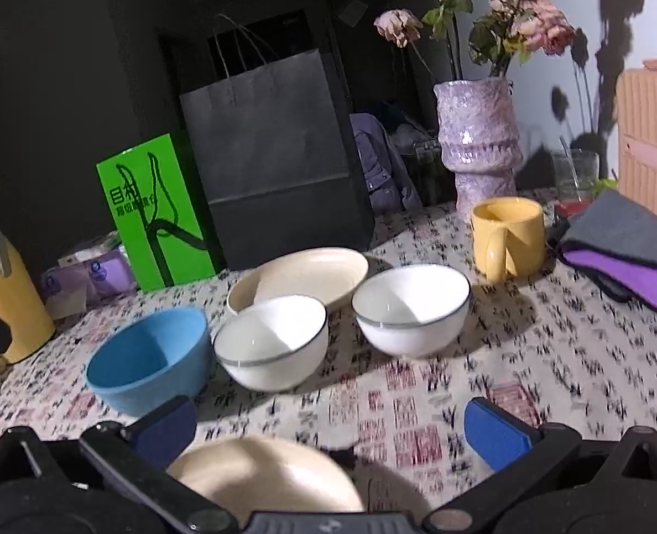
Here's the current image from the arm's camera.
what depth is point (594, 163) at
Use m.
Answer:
0.557m
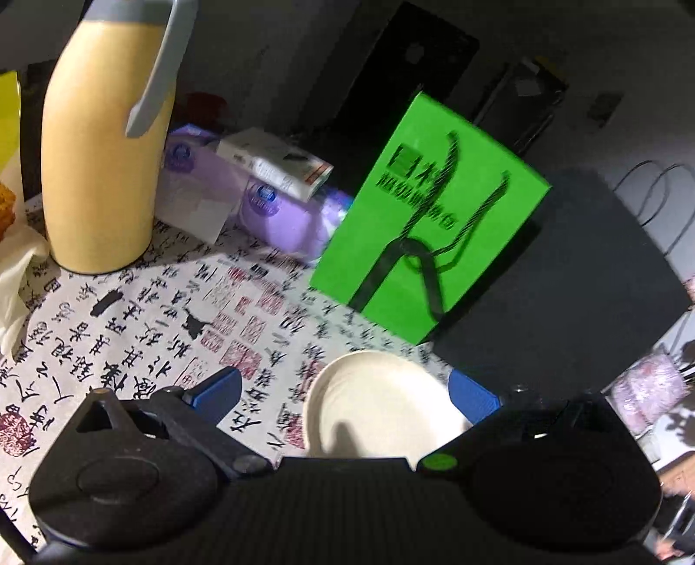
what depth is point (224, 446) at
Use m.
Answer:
0.066m
